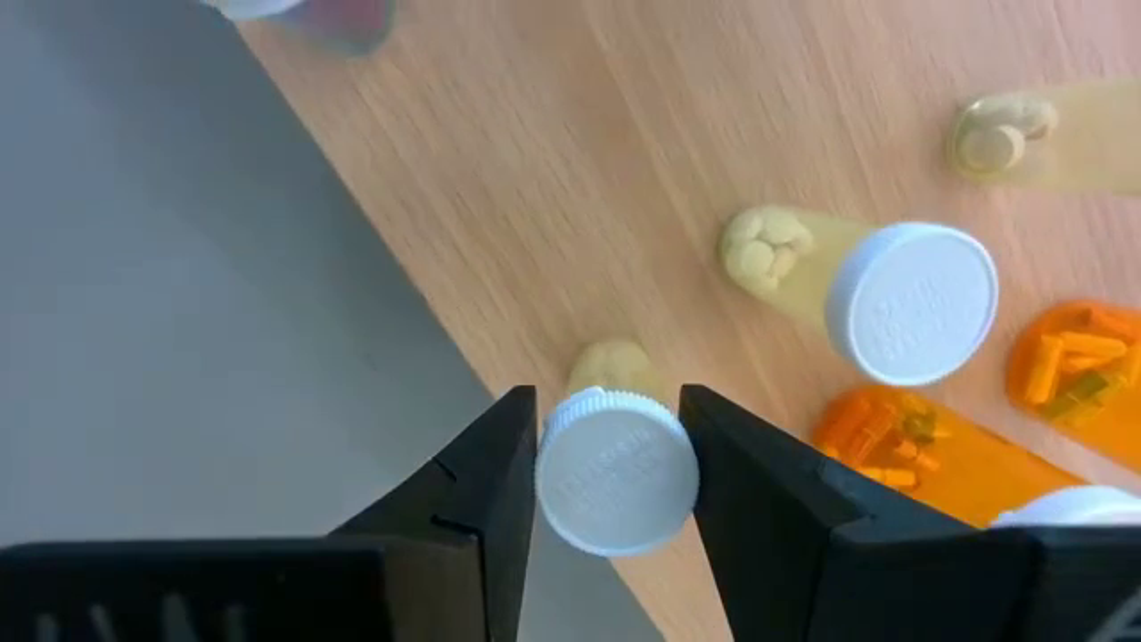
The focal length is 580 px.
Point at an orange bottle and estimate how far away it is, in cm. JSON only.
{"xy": [1075, 357], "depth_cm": 16.0}
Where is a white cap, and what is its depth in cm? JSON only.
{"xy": [615, 466], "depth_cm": 9.1}
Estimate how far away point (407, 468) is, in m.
0.205
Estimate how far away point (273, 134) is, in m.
0.169
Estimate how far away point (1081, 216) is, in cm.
15.8
